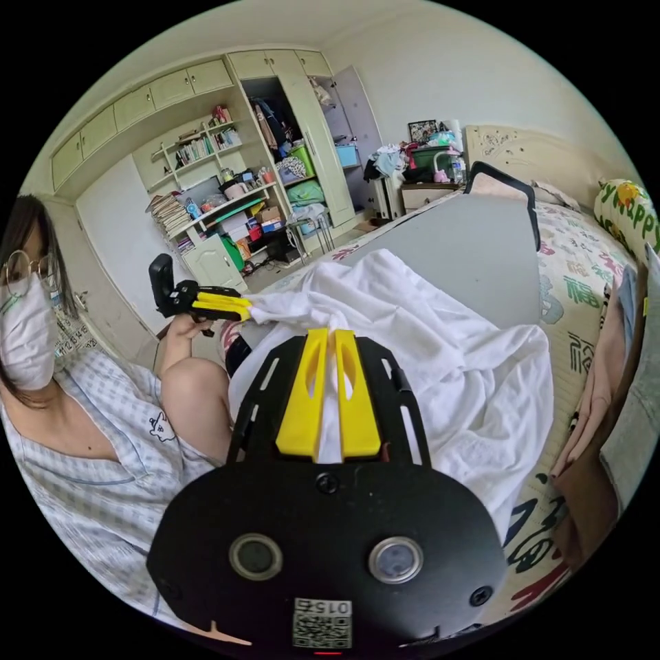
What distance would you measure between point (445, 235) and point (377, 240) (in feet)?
0.67

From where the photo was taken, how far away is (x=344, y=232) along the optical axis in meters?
2.48

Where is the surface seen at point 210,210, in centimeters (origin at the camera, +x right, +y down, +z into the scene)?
(-129.4, -132.0, 156.0)

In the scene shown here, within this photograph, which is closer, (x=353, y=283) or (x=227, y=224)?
(x=353, y=283)

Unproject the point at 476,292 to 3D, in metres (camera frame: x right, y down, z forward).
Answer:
(0.243, -0.072, 0.270)

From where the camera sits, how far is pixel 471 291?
27.5 cm

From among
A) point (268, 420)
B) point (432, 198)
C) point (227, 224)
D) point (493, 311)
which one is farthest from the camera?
point (227, 224)

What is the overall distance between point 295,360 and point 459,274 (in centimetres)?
36.8

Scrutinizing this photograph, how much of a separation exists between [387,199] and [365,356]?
2.37 m

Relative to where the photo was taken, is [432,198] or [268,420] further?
[432,198]

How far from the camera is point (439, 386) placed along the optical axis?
0.19 meters

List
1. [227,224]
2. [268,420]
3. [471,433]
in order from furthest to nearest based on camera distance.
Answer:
1. [227,224]
2. [471,433]
3. [268,420]

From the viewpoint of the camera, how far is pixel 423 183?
4.495 feet

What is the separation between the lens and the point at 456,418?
0.527ft

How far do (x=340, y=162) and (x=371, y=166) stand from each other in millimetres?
771

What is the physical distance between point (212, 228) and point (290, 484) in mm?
2482

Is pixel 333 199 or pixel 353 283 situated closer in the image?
pixel 353 283

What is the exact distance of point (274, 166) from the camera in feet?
5.17

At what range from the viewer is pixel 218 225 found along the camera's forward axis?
1787 mm

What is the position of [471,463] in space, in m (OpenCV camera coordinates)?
(0.127, 0.116, 0.125)

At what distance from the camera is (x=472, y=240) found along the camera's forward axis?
1.305 feet

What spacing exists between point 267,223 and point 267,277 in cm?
64.5

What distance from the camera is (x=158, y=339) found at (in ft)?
7.01
